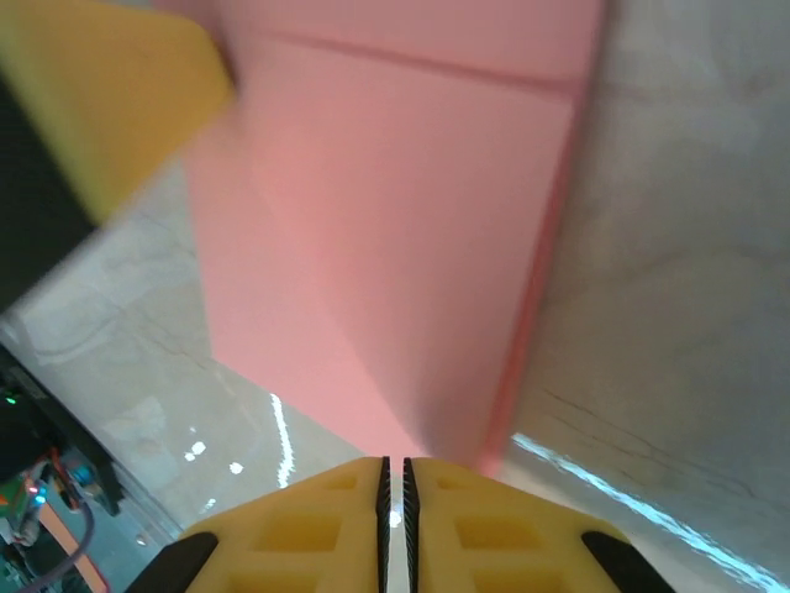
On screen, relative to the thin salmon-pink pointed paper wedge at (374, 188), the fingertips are lower.
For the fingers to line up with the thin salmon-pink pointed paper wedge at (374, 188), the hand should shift 4 mm to the left.
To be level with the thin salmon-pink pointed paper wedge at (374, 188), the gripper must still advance 20 mm.
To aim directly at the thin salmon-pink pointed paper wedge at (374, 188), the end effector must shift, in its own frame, up.
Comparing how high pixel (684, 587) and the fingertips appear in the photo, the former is lower.
